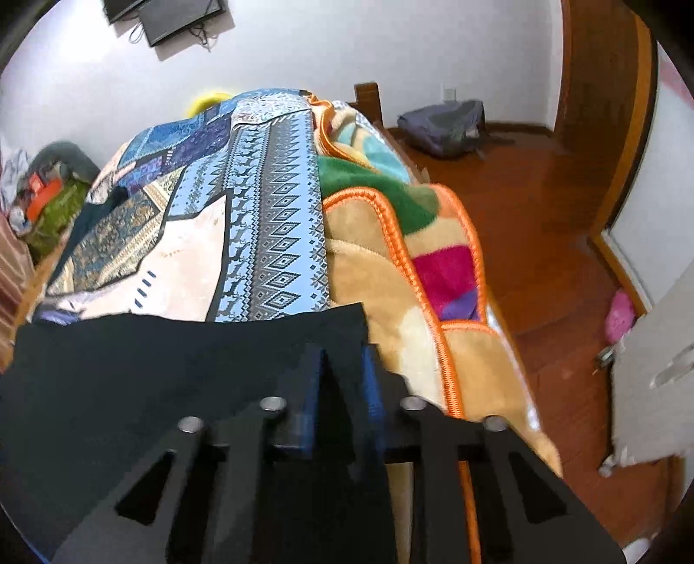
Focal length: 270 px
**Question:** Point (376, 139) nearer to the lens than the wooden floor at pixel (541, 216)? Reply YES or NO.
**Answer:** YES

**Question:** Give an estimate of the distance between the pants at pixel (152, 369) and the colourful fleece blanket at pixel (417, 258). No need to be exact.
**Answer:** About 20 cm.

**Question:** quick check: the colourful fleece blanket at pixel (417, 258) or the pants at pixel (152, 369) closer to cam?
**Answer:** That would be the pants.

**Question:** Depth to point (315, 178), please. No need to be exact.
**Answer:** Around 23 cm.

**Question:** I want to know how far point (430, 333) is from the camera. No need to be exact.
**Answer:** Its depth is about 16 cm.

**Question:** Give me the direct distance from the wooden floor at pixel (541, 216) to point (396, 110). No need to be exact.
**Answer:** About 93 cm.

**Question:** Given point (198, 463) and point (396, 110), return the one closer to the camera.
**Answer:** Point (198, 463), by the look of it.

**Question:** Guess how far point (144, 179) is from the lens. No need to be exact.
**Answer:** Looks like 43 cm.

